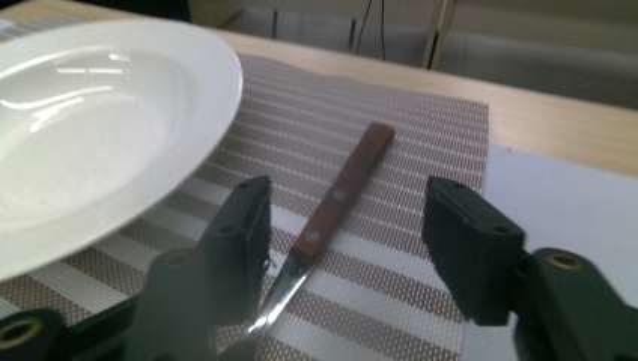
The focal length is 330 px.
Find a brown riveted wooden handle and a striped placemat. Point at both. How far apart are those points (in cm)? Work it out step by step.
Brown riveted wooden handle: at (339, 197), depth ~ 16.1 cm
Striped placemat: at (373, 312), depth ~ 13.1 cm
Offset across the image ~ 4.6 cm
Depth offset = 16.1 - 13.1 = 3.0 cm
Total distance = sqrt(offset across the image**2 + depth offset**2) = sqrt(4.6**2 + 3.0**2) = 5.5 cm
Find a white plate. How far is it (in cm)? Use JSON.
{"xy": [121, 89], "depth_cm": 22.5}
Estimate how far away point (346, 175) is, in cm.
17.0
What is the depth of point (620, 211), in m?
0.16
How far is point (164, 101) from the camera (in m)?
0.21
